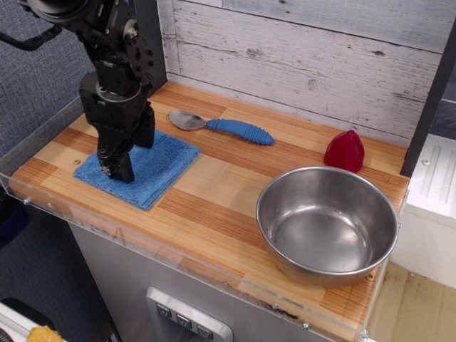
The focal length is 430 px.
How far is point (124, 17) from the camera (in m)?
0.341
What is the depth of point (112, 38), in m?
0.333
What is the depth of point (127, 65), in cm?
37.6
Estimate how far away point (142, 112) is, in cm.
46.7
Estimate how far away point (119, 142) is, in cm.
41.7
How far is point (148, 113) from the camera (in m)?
0.465
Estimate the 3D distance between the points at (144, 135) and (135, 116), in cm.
5.8
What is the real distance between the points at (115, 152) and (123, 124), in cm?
2.9
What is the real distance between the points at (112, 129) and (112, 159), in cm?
3.0
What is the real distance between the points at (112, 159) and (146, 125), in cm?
6.7
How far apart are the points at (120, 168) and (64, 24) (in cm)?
15.7
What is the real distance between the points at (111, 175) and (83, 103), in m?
0.086
